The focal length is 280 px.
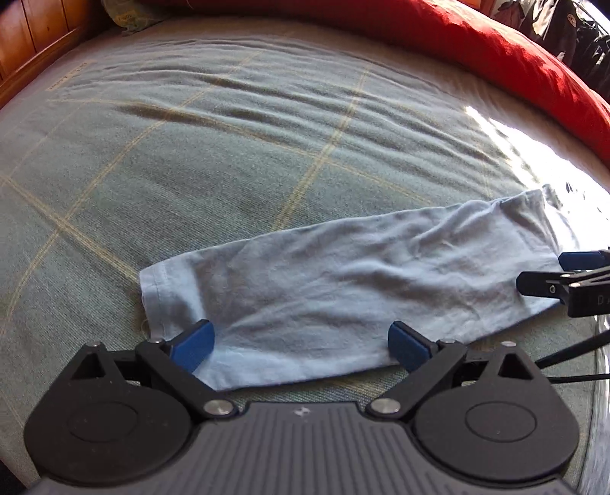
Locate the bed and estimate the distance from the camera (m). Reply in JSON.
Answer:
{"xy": [229, 152], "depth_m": 0.212}

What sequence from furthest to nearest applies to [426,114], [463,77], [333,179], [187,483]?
[463,77], [426,114], [333,179], [187,483]

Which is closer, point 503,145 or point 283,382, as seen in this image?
point 283,382

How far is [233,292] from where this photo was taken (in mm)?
158

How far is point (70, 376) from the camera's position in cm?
6.2

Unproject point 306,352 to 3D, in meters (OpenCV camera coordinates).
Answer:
(0.002, 0.050, 0.145)

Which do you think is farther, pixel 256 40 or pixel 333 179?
pixel 256 40

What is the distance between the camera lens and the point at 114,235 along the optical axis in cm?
16.6

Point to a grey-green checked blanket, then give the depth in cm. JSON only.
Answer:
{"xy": [114, 198], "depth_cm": 18.1}

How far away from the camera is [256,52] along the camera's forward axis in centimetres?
33.6

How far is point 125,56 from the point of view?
0.345m

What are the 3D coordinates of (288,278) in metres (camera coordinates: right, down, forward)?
(-0.008, 0.012, 0.166)

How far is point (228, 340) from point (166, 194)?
0.378 ft

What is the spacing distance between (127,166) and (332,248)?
0.181 metres

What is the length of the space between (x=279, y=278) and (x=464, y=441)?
135 mm

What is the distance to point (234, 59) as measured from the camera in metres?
0.317

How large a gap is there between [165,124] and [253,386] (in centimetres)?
23.8

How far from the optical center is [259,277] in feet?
0.539

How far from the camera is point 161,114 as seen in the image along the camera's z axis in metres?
0.235
